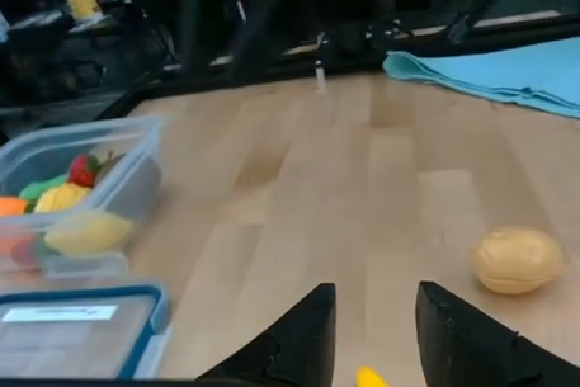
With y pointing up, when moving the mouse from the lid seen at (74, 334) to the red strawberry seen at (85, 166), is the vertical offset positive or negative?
positive
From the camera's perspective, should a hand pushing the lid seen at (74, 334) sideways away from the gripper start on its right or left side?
right
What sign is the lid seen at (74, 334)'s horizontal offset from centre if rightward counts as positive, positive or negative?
negative
